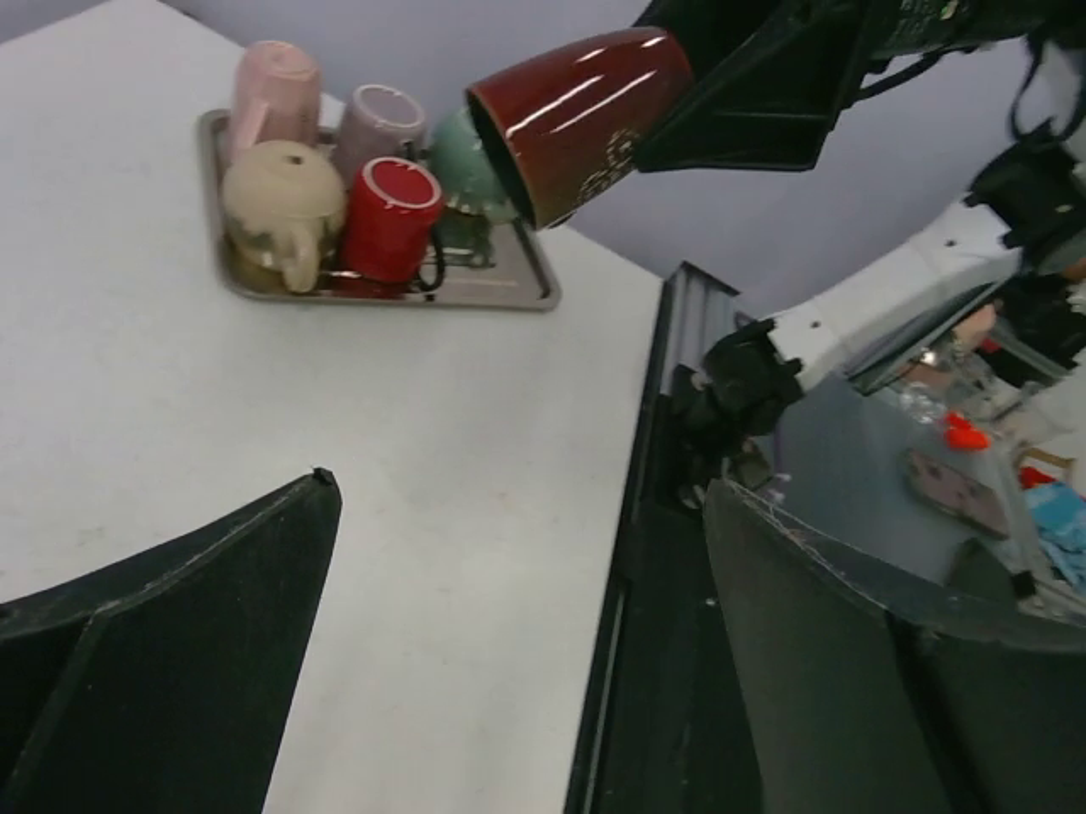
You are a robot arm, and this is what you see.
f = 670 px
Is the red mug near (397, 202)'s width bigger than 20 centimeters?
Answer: No
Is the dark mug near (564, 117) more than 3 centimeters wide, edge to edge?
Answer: Yes
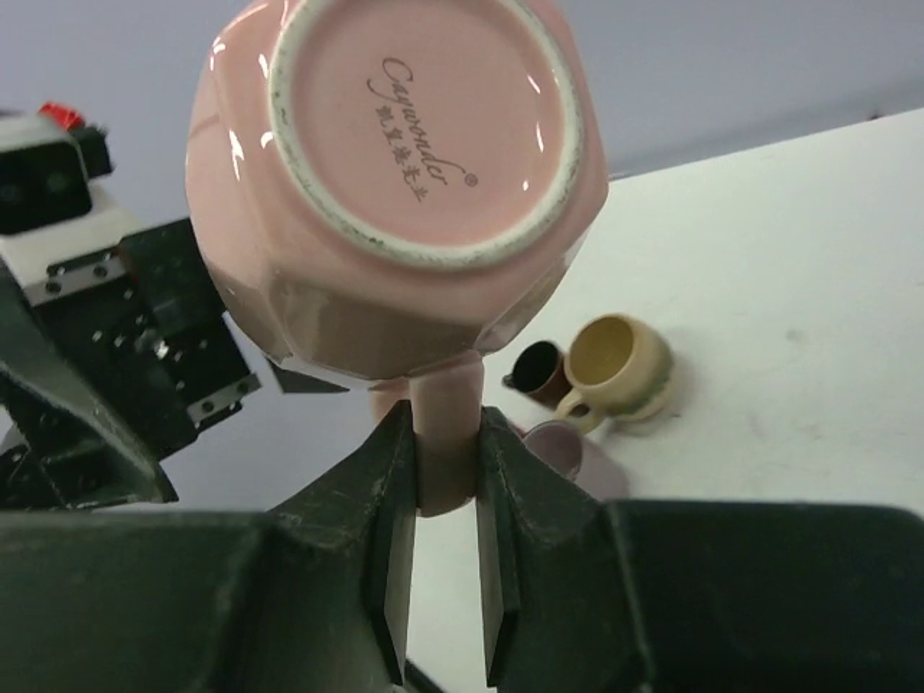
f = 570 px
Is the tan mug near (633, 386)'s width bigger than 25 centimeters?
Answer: No
